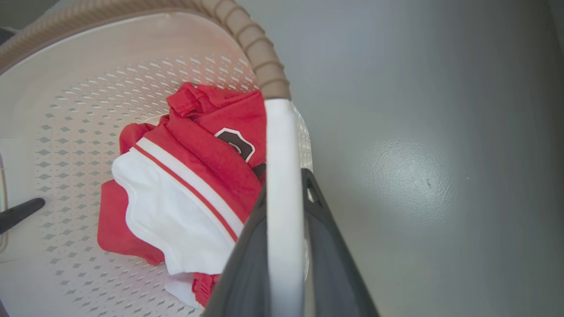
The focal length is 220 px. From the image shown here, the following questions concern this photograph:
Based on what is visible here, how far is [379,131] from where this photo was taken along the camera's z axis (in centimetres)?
24.0

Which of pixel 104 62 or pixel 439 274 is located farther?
pixel 439 274

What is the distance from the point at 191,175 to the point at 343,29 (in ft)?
0.79

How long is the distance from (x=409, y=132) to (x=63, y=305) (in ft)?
1.22

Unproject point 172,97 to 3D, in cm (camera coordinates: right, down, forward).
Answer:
(-9.4, -5.3, 18.4)

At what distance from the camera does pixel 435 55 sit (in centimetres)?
22.2

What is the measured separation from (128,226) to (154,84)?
0.13m

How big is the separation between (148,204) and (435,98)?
29.1 cm

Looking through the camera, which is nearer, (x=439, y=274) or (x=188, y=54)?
(x=188, y=54)

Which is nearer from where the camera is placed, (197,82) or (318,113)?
(197,82)

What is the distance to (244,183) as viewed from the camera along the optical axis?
0.17m

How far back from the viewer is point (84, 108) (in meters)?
0.20

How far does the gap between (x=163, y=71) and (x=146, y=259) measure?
6.88 inches

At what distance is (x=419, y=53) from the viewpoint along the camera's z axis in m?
0.23

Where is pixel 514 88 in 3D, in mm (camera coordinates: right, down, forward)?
(224, -68, 196)

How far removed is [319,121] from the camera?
0.852 ft

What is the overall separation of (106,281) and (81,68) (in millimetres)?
194

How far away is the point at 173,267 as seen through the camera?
17.3 cm

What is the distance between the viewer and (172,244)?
0.17 metres

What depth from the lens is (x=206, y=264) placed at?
161 mm

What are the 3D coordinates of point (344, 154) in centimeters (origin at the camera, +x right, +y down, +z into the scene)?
(7.2, -0.5, 24.9)
